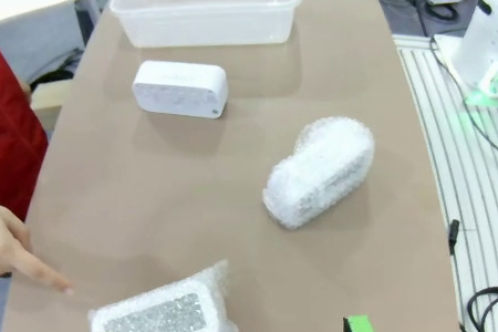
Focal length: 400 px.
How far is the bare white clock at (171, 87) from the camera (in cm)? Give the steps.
Physical size ≈ 13.9 cm
Opposite edges: (133, 83), (227, 93)
Size in the image = √((227 - 133)² + (93 - 83)²) = 95 px
Distance from the camera = focal length × physical size / size in the image = 400 × 13.9 / 95 = 58.5 cm
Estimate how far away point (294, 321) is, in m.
0.460
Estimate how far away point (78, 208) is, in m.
0.552
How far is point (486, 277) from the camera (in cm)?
58.8
